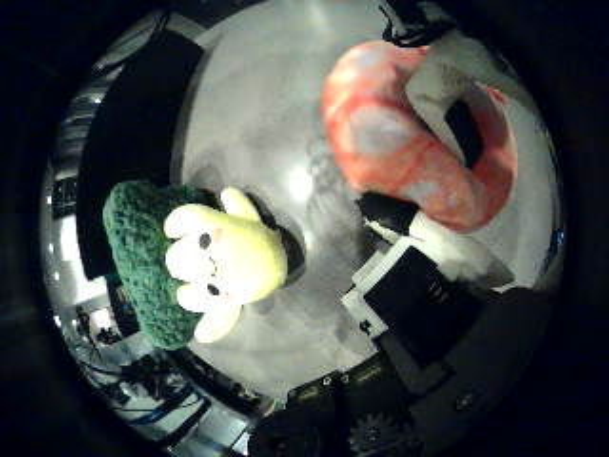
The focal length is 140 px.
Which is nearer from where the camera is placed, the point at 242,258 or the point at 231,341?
the point at 242,258

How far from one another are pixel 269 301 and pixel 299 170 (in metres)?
0.113

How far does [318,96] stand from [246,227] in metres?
0.111

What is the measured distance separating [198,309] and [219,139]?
0.148 m

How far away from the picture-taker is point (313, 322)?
0.109 metres

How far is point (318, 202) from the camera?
9.7 cm

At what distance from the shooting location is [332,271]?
0.100m

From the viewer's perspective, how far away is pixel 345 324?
101 millimetres

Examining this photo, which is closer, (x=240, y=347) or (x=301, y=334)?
(x=301, y=334)

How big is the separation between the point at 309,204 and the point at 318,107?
0.246ft

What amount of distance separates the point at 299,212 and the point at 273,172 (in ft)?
0.121

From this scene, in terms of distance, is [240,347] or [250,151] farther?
[240,347]

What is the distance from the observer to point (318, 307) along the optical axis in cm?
10.6

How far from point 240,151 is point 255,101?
0.165 ft

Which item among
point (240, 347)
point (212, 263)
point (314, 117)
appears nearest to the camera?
point (212, 263)

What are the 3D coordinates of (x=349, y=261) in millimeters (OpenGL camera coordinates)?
(33, -25, -95)

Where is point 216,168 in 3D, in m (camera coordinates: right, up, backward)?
(-0.082, 0.055, -0.119)

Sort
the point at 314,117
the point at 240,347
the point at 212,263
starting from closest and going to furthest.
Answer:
the point at 212,263 → the point at 314,117 → the point at 240,347

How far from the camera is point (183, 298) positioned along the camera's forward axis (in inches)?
2.99

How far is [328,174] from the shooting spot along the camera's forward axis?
0.304ft

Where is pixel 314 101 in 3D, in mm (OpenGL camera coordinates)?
(10, 95, -88)

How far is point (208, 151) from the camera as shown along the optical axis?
0.121 m

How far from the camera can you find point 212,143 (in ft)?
0.389
